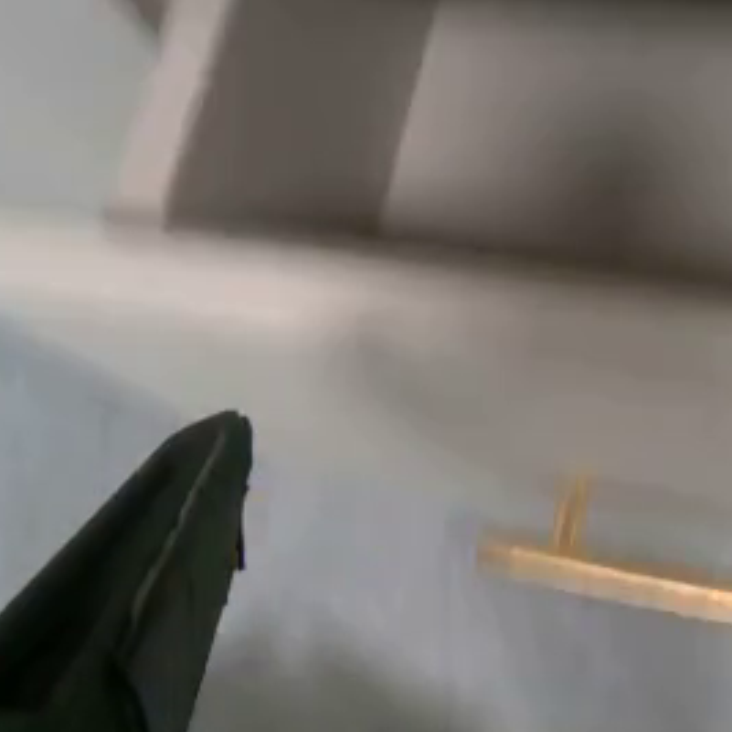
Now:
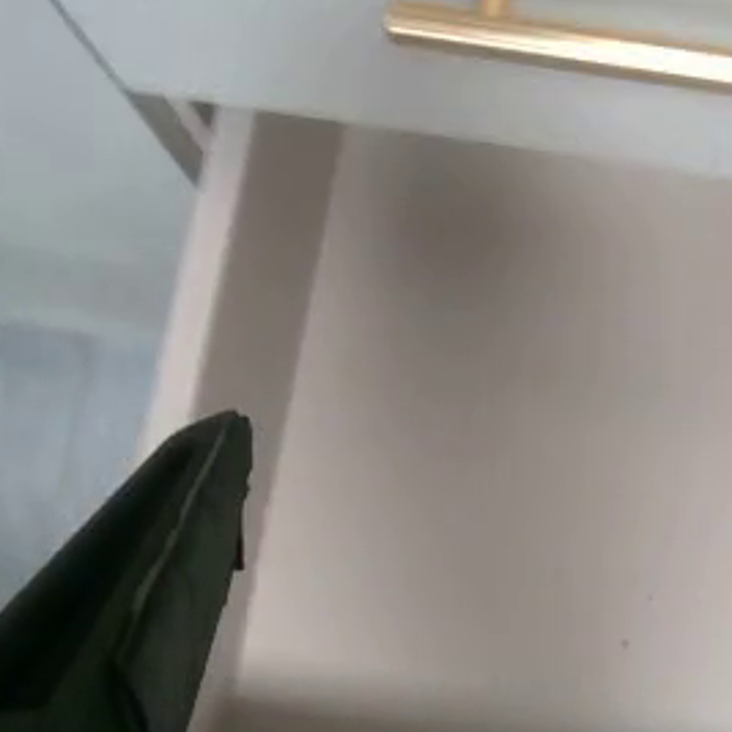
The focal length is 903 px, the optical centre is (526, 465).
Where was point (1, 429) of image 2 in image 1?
[96, 445]
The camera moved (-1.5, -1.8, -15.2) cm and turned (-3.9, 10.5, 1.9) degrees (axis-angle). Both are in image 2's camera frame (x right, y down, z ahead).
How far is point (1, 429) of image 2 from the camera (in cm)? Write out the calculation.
Match in image 1: (96, 445)
Lens distortion: small
With the camera's turn undone = (96, 445) rotated by (3.9, -10.5, -1.9) degrees = (-133, 396)
Disparity in x = -133 − 1 = -134 px
Pixels from centre = -133 − 526 = -659 px
Depth = (focal length × move right − pixels from centre × move ahead) ÷ disparity = (903 × (-1.5) − (-659) × (-15.2)) ÷ (-134) = (-1354.5 − 10016.8) ÷ (-134) = -11371.3 ÷ (-134) = 84.9 cm
